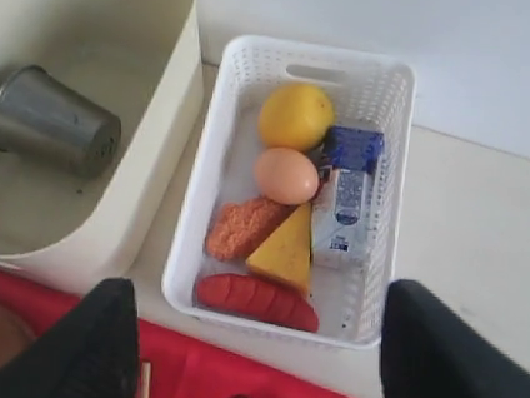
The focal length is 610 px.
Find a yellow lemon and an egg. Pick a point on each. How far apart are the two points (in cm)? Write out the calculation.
Yellow lemon: at (298, 114), depth ≈ 48.5 cm
Egg: at (286, 175), depth ≈ 47.0 cm
Difference in the image plane ≈ 4.9 cm
Depth difference = 48.5 − 47.0 = 1.5 cm
Straight-line distance = √(difference in the image plane² + depth difference²) = √(4.9² + 1.5²) = 5.1 cm
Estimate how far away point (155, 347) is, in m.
0.461
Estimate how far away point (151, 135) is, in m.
0.426
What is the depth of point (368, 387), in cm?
45.3
